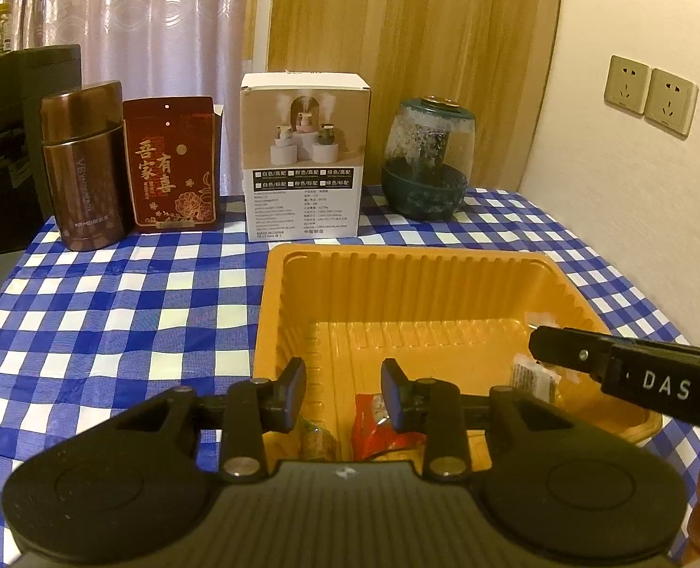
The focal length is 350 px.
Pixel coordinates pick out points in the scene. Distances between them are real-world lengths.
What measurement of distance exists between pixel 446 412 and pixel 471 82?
0.57 m

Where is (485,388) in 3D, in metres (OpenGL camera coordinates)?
(0.111, -0.086, -0.265)

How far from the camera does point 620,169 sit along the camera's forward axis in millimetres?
418

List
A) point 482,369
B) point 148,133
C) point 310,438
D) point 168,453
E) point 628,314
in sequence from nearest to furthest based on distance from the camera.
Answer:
point 168,453
point 310,438
point 482,369
point 148,133
point 628,314

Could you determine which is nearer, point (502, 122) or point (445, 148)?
point (445, 148)

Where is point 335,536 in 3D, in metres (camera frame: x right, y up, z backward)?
(-0.002, -0.037, -0.042)

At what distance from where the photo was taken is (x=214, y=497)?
48 mm

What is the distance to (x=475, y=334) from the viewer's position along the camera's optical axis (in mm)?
315

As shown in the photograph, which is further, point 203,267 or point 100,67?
point 100,67

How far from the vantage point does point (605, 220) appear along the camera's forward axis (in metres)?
0.47

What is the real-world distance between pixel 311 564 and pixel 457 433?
0.05 meters

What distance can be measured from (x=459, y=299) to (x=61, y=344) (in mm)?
371

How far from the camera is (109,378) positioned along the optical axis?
0.22 meters

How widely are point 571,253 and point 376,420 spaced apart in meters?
0.45

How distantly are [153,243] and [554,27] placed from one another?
759mm

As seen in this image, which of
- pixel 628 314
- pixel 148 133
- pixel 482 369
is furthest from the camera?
pixel 628 314

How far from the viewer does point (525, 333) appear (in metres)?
0.32

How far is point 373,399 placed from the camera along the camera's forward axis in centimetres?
21.6

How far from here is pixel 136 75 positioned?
0.93 meters

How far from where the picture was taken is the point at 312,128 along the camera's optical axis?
33.4 cm

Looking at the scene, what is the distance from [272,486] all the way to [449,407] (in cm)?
5.3

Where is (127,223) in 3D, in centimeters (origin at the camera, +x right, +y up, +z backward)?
(-27.9, 7.5, -37.4)

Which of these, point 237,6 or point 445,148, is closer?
point 445,148
